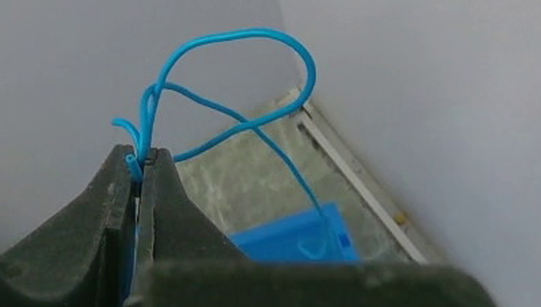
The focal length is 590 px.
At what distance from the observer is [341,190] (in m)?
0.67

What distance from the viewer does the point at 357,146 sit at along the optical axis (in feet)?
2.24

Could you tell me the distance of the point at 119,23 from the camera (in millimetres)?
524

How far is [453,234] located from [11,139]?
427 millimetres

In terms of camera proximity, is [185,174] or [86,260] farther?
[185,174]

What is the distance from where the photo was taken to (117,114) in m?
0.61

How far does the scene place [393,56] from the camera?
44.0 cm

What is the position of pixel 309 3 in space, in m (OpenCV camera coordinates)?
(0.034, -0.134, 0.527)

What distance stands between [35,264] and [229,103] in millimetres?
634

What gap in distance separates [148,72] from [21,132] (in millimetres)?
143

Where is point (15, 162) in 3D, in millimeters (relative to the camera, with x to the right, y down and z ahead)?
(-268, 11, 590)

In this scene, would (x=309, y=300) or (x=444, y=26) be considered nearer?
(x=309, y=300)

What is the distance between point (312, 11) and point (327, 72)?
92 mm

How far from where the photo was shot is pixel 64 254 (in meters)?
0.08

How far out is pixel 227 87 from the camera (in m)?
0.68

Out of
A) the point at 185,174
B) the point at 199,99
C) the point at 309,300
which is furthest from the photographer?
the point at 185,174

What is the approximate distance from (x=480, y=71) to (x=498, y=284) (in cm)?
26.4

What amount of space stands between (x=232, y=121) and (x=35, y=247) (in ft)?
2.13

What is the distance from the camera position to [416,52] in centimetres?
40.3

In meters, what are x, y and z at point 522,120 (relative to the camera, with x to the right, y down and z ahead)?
(0.132, -0.019, 0.343)

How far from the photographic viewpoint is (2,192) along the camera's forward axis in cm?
61.4

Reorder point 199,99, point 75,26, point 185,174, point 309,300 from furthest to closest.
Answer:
point 185,174
point 199,99
point 75,26
point 309,300
